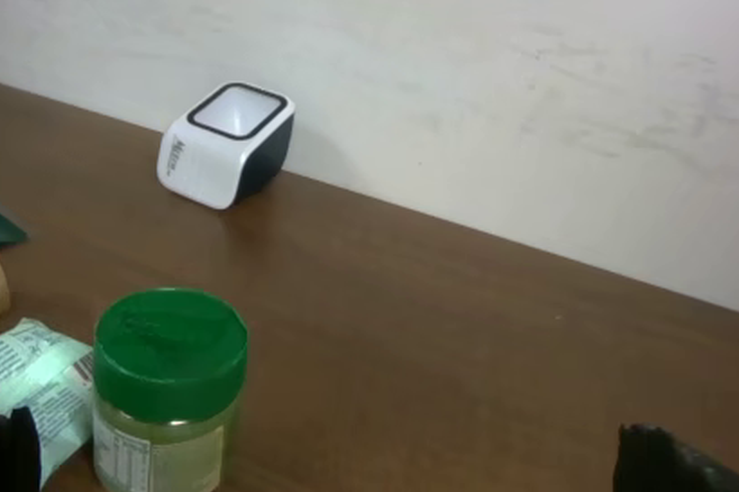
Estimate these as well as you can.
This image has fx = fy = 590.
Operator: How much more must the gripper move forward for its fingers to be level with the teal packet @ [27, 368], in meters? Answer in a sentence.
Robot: The fingertips would come level with the teal packet @ [27, 368] after a forward move of 0.157 meters.
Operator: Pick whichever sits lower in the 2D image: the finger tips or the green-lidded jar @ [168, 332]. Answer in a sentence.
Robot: The finger tips are lower in the 2D image.
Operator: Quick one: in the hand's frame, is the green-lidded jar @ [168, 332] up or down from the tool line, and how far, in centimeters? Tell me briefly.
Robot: It's 7.1 centimeters down in the gripper's frame.
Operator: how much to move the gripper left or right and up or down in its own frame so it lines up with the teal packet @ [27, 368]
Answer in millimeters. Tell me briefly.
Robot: Go 139 millimeters to the left and 103 millimeters down.
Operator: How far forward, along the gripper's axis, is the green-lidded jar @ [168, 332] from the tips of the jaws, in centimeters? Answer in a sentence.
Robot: Only counting the approach direction, the green-lidded jar @ [168, 332] is forward of the fingertip plane by 14.2 centimeters.
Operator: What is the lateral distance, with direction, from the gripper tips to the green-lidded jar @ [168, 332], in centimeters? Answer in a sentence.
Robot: The off-center distance of the green-lidded jar @ [168, 332] from the gripper centerline is 6.4 centimeters to the left.
